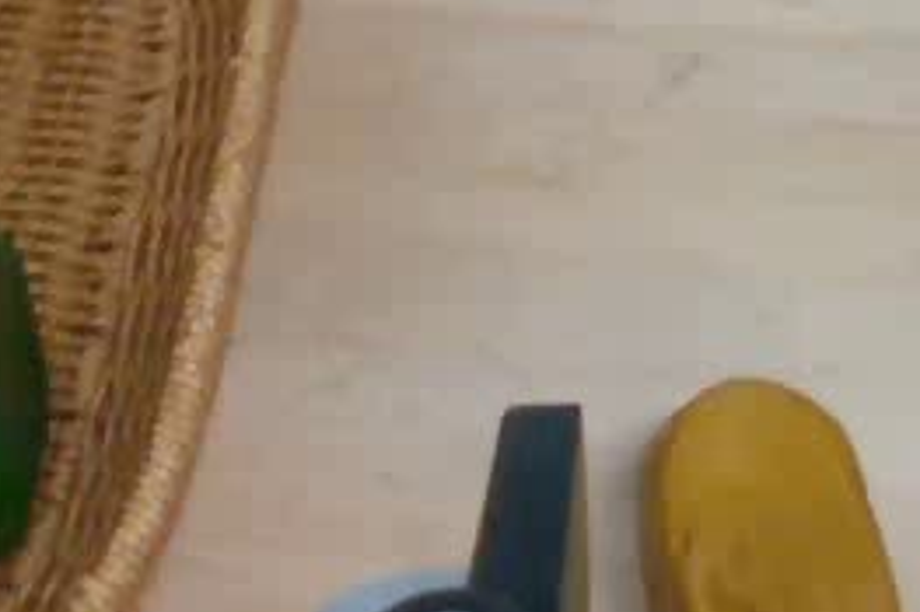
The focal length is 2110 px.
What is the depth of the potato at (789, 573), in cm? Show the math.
Real size ≈ 5.1 cm
Edges: (649, 594), (891, 559)
Size in pixels = √((891 − 649)² + (594 − 559)²) = 245 px
Depth = focal length × real size ÷ size in pixels = 2110 × 5.1 ÷ 245 = 43.9 cm
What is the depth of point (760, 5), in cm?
54.7
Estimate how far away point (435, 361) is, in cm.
50.6
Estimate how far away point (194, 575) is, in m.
0.48
